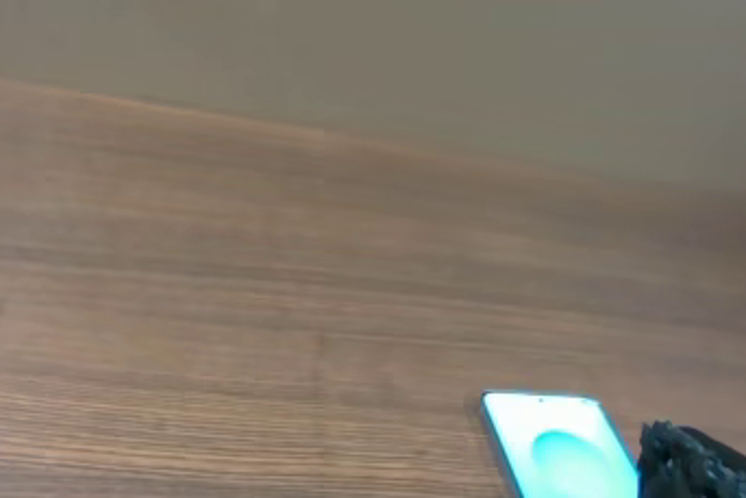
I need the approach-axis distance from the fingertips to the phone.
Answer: Close to 183 millimeters.
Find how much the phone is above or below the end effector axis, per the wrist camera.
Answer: Move 188 millimeters down.
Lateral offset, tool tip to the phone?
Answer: My estimate is 119 millimeters to the right.
